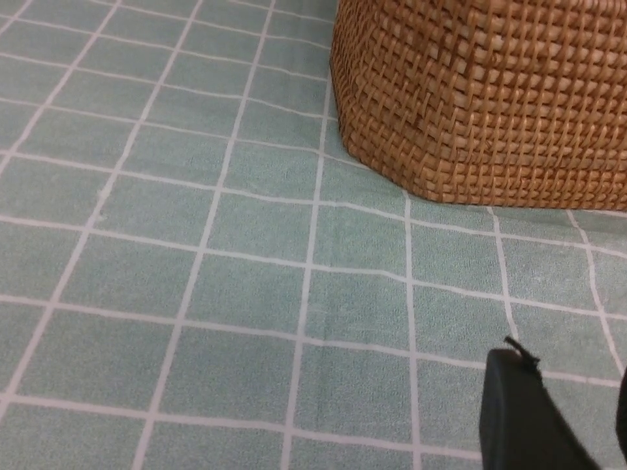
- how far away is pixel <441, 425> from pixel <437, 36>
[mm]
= 165
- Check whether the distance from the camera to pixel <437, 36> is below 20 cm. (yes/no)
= no
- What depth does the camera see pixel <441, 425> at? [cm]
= 22.3
